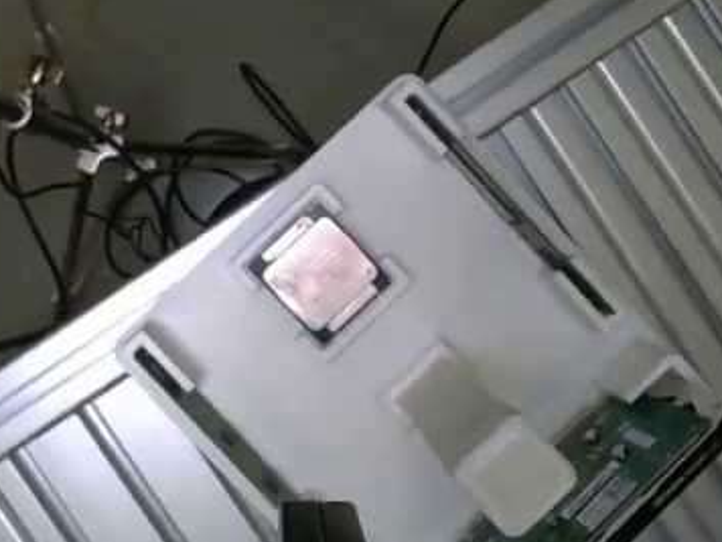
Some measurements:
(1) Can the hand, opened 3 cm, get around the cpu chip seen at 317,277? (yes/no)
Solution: no
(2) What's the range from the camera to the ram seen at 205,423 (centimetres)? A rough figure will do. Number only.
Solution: 36
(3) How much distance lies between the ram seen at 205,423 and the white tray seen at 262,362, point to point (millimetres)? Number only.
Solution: 39
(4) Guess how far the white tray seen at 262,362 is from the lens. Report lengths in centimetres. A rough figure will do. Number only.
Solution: 38
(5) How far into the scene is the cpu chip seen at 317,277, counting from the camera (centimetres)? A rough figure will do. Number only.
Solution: 37
